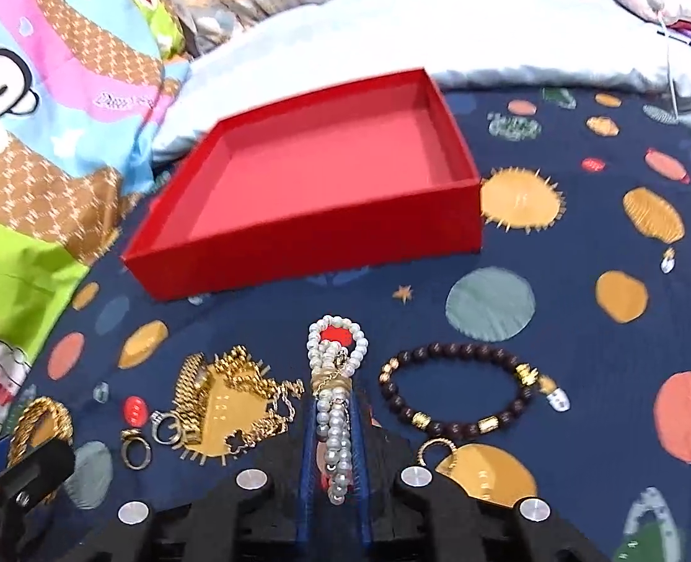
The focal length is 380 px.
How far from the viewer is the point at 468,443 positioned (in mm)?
152

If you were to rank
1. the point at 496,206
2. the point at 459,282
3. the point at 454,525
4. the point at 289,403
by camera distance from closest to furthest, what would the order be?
the point at 454,525 < the point at 289,403 < the point at 459,282 < the point at 496,206

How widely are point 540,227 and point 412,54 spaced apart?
13.43 inches

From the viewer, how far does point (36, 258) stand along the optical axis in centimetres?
31.9

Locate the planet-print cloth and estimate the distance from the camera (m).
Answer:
[641,327], 0.161 m

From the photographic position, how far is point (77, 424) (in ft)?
0.689

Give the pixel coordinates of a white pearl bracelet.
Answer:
(337, 383)

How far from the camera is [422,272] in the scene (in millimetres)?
226

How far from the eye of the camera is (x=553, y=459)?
13.5 cm

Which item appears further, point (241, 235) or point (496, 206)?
point (496, 206)

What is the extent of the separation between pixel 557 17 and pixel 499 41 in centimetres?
30.7

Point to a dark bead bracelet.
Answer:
(462,386)

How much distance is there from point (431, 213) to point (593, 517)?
6.73 inches

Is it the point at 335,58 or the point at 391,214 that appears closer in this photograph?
the point at 391,214

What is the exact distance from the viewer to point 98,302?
30.8 centimetres

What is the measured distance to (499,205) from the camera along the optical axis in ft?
0.818

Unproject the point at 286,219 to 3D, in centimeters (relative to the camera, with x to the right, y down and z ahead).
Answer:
(-3.3, -3.4, 21.2)

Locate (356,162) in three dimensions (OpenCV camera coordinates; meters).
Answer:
(0.010, -0.107, 0.334)

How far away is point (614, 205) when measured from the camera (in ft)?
0.732

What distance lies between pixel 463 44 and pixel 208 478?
1.842ft

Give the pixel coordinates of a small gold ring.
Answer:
(434, 451)
